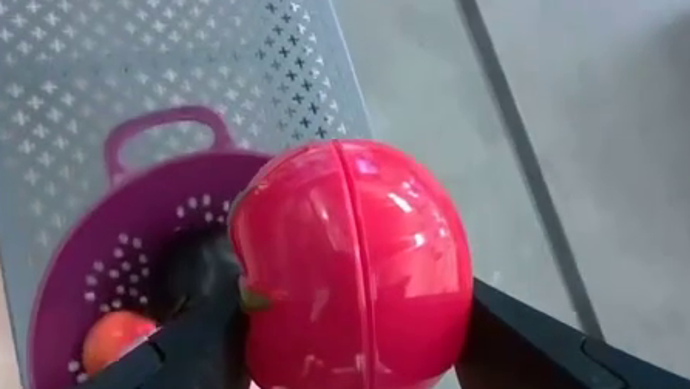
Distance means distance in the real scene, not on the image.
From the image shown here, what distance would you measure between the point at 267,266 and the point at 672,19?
107.45 inches

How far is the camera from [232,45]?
1.003ft

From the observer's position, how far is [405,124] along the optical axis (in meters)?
1.555

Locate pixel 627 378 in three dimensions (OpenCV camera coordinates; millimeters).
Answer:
(35, 23, 64)

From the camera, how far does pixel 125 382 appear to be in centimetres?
6.1

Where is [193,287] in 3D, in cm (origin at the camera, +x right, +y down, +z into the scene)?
(-6.1, 3.7, 19.7)

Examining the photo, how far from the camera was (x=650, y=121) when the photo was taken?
203.4 centimetres

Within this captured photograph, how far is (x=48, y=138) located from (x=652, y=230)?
6.695ft

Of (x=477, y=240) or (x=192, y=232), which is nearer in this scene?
(x=192, y=232)

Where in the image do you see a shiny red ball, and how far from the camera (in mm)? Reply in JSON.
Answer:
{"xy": [355, 272], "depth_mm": 80}

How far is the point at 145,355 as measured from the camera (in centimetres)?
6.8

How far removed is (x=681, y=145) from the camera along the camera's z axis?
6.755 ft

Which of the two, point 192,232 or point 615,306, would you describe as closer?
point 192,232

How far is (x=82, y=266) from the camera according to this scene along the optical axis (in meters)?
0.182

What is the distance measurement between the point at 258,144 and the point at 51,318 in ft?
0.501

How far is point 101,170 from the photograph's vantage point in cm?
25.5

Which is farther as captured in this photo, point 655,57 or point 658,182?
point 655,57

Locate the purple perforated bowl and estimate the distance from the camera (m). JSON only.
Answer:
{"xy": [87, 272], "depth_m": 0.185}

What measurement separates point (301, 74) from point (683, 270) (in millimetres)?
2005
